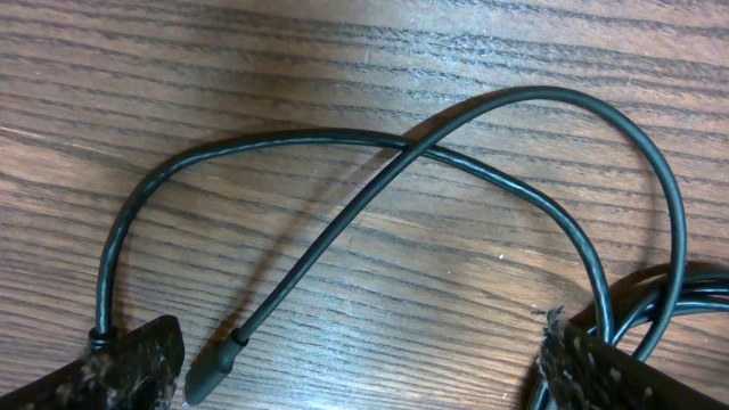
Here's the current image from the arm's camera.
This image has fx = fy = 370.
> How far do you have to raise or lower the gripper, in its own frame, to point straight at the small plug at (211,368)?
Down: 2.9 centimeters.
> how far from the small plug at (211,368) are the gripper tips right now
About 6.0 centimeters.
